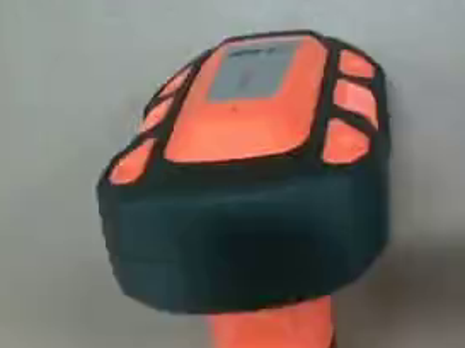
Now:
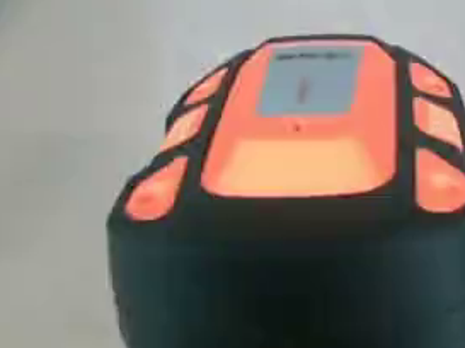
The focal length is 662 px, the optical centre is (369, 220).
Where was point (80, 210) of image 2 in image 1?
out of view
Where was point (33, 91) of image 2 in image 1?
out of view
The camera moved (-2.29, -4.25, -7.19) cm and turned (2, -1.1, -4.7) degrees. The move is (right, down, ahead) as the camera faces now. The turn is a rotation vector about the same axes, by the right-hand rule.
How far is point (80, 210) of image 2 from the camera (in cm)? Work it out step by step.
Same point in image 1: out of view, so can't triangulate
Depth by eye ≈ 30.2 cm
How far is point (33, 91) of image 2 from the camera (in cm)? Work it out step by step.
Same point in image 1: out of view, so can't triangulate
Depth by eye ≈ 29.6 cm
